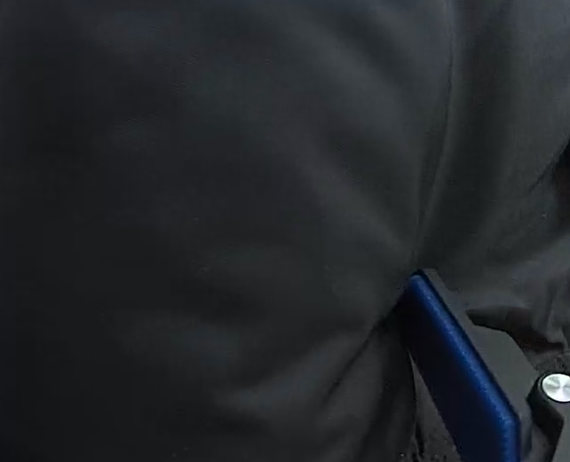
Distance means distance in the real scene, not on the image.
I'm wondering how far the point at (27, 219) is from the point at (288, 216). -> 3.9 centimeters.
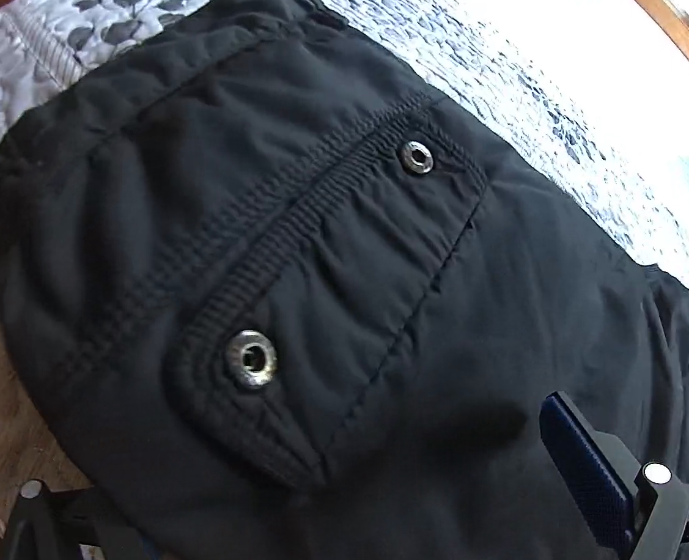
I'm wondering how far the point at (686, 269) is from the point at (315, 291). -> 65.9 centimeters.
